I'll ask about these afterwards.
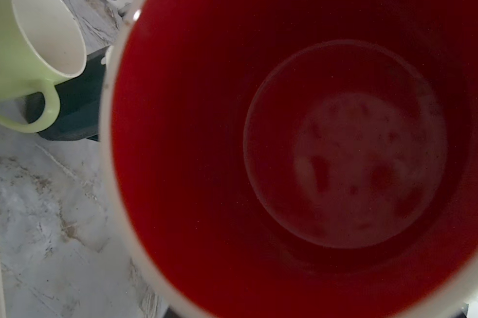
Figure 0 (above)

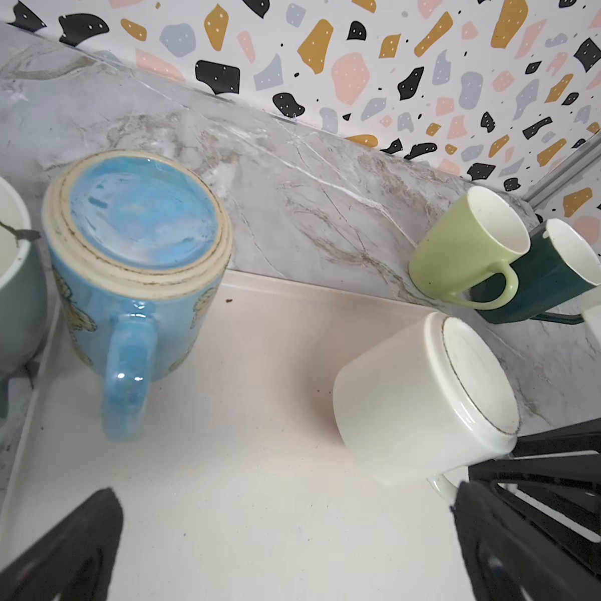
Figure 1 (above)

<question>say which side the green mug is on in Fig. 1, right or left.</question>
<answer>right</answer>
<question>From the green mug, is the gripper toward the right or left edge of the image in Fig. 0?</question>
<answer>right</answer>
